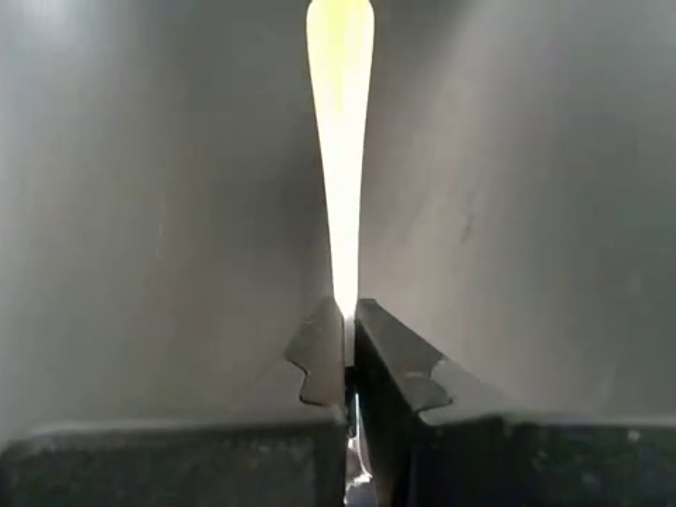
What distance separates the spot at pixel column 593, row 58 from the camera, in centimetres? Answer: The spot at pixel column 593, row 58 sits about 21.9 cm away.
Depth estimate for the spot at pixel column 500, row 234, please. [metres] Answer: That's 0.186 m.
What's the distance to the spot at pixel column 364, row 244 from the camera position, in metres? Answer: 0.180 m.
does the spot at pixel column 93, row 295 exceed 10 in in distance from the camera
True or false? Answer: False
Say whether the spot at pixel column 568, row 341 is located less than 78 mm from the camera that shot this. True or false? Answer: False
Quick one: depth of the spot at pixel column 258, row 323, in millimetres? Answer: Close to 168 mm.
